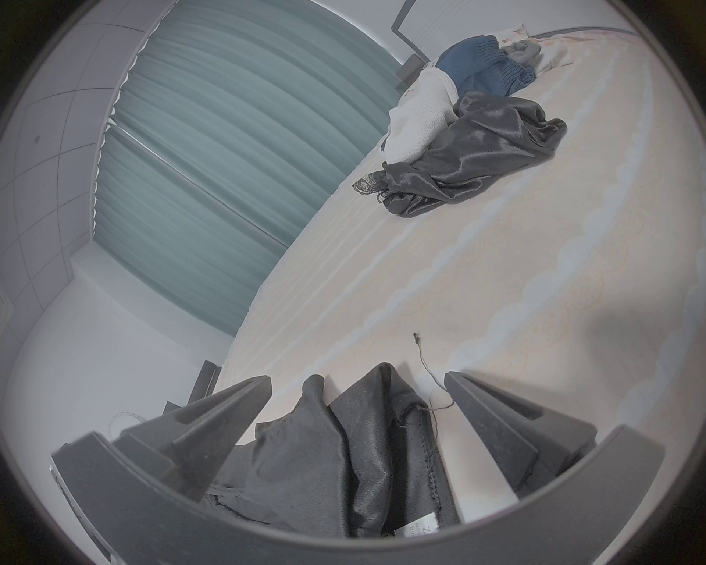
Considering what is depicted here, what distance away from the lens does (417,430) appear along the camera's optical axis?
0.280 feet

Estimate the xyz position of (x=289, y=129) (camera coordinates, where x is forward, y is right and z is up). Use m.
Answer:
(1.100, -0.455, 1.100)

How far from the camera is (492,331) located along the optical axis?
3.64 inches

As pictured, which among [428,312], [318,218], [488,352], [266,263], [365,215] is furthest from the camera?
[266,263]

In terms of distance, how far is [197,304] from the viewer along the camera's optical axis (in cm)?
190.9

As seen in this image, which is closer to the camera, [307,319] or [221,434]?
[221,434]

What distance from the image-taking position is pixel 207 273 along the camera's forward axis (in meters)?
1.70

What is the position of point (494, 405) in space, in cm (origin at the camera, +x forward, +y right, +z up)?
(5.2, 5.2, -4.5)

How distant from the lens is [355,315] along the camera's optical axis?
8.28 inches

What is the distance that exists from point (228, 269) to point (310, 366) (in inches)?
75.29

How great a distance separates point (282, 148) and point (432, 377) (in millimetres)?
1599

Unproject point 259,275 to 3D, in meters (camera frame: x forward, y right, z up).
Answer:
(1.769, -0.924, 0.068)

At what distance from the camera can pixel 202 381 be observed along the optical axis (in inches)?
64.23

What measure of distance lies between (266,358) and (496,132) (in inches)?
19.86

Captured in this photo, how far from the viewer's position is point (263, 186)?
1.32m

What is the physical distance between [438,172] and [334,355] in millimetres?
228

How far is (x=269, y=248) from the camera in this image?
1.62 metres

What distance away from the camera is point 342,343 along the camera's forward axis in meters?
0.20

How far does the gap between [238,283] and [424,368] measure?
2.10m

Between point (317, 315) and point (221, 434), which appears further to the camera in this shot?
point (317, 315)

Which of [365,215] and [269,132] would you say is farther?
[269,132]

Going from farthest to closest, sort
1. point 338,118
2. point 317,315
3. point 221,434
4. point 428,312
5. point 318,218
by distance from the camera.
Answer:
point 338,118, point 318,218, point 317,315, point 428,312, point 221,434

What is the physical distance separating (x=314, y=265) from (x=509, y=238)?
0.41 meters
